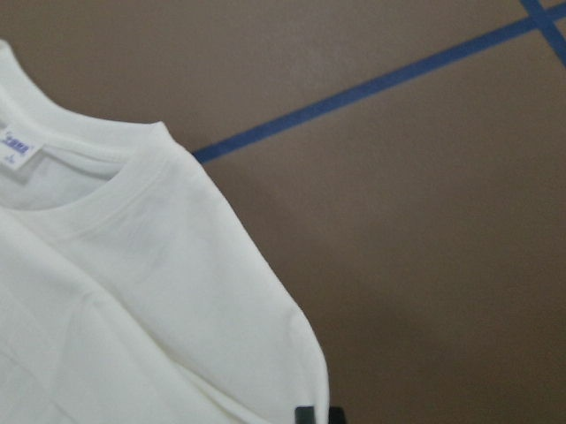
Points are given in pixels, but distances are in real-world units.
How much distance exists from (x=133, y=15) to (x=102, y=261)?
0.174m

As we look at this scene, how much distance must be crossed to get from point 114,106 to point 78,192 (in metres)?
0.061

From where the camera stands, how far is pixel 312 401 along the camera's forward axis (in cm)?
18.4

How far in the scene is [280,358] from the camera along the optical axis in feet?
0.662

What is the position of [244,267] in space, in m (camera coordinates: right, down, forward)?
(-0.021, 0.031, 0.220)

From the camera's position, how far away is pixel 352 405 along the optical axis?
21.1 centimetres

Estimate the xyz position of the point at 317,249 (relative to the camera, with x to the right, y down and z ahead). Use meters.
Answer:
(0.019, 0.022, 0.233)

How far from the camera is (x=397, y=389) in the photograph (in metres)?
0.211

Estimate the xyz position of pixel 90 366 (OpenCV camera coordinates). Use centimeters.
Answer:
(-10.6, 8.5, 22.3)

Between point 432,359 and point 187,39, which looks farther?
point 187,39

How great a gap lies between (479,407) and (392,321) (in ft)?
0.192

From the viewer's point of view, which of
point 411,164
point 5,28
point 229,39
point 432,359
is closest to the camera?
point 432,359

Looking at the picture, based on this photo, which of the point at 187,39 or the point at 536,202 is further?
the point at 187,39

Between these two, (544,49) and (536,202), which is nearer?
(536,202)

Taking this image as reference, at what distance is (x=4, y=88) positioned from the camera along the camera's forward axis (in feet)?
0.924

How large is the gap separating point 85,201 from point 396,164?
0.188 meters

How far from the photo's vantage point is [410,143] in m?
0.243

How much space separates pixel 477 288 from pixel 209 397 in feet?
0.502

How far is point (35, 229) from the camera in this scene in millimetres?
248

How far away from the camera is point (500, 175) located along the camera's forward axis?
0.233m

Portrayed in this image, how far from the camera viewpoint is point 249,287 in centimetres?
21.7

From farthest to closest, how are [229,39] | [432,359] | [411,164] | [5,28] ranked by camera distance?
[5,28] → [229,39] → [411,164] → [432,359]

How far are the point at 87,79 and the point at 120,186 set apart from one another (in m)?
0.089
